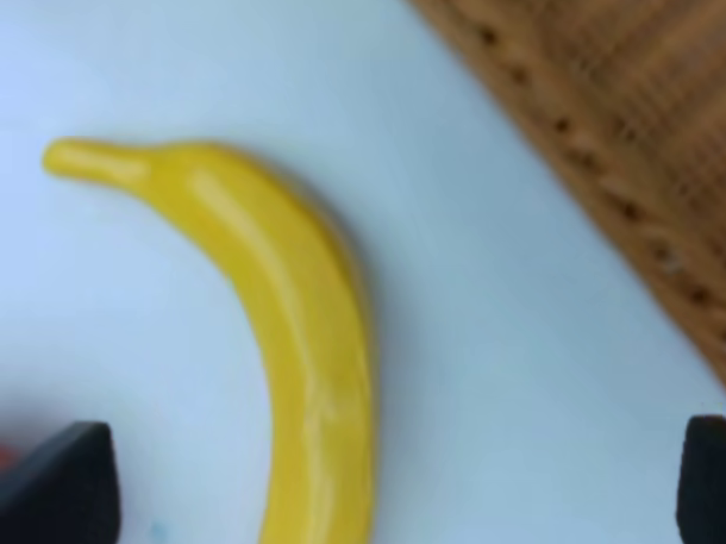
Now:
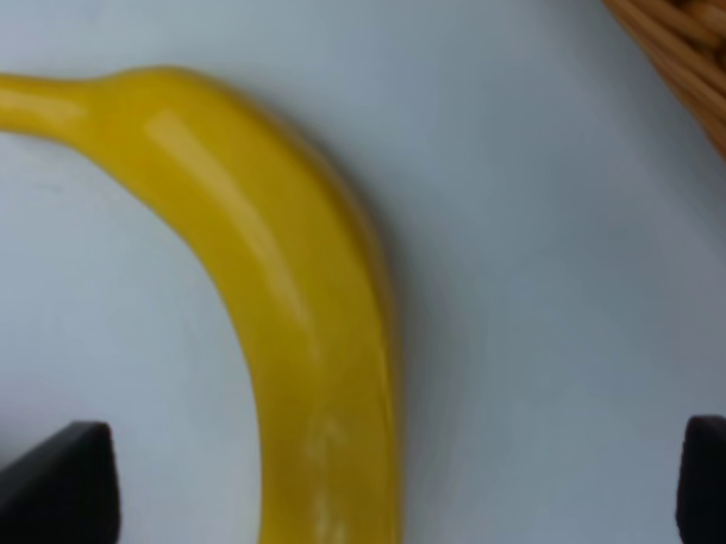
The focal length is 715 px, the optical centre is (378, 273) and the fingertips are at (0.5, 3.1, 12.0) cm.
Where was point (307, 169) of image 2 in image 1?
[309, 218]
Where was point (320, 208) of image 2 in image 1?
[319, 246]
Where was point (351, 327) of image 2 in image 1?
[340, 331]
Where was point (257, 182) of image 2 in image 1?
[273, 227]
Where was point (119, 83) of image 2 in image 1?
[171, 152]
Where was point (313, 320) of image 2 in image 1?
[312, 326]
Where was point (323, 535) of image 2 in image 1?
[315, 491]
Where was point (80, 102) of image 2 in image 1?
[140, 165]
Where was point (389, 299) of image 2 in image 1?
[369, 311]
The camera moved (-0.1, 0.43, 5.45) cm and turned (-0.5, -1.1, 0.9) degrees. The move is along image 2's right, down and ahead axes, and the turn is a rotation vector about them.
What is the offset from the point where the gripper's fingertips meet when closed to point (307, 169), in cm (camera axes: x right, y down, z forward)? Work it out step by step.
Match in image 1: (309, 218)
Lens distortion: small
Corrected for the turn = (309, 218) rotated by (0.5, 1.1, -0.9) degrees = (322, 213)
Parallax in y = 213 - 169 = 44 px
Pixels from centre = 213 - 273 = -60 px
Depth = (focal length × move down - pixels from centre × move ahead) / parallax = (715 × 0.43 - (-60) × 5.45) / 44 = (307.45 - (-327)) / 44 = 634.45 / 44 = 14.4 cm
Right of the camera = (x - centre x) × depth / focal length = (307 - 378) × 14.4 / 715 = -1.4 cm
Down from the camera = (y - centre y) × depth / focal length = (169 - 273) × 14.4 / 715 = -2.1 cm
From the fingertips = (right, down, depth) - fingertips = (-1.4, -2.1, 14.4) - (0.5, 3.1, 12.0) = (-1.9, -5.2, 2.4) cm
Between the fingers? no
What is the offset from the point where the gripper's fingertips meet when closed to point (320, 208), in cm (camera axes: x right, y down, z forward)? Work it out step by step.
Match in image 1: (319, 246)
Lens distortion: small
Corrected for the turn = (319, 246) rotated by (0.5, 1.1, -0.9) degrees = (332, 241)
Parallax in y = 241 - 208 = 33 px
Pixels from centre = 241 - 273 = -32 px
Depth = (focal length × move down - pixels from centre × move ahead) / parallax = (715 × 0.43 - (-32) × 5.45) / 33 = (307.45 - (-174.4)) / 33 = 481.85 / 33 = 14.6 cm
Right of the camera = (x - centre x) × depth / focal length = (320 - 378) × 14.6 / 715 = -1.2 cm
Down from the camera = (y - centre y) × depth / focal length = (208 - 273) × 14.6 / 715 = -1.3 cm
From the fingertips = (right, down, depth) - fingertips = (-1.2, -1.3, 14.6) - (0.5, 3.1, 12.0) = (-1.7, -4.4, 2.6) cm
Between the fingers? no
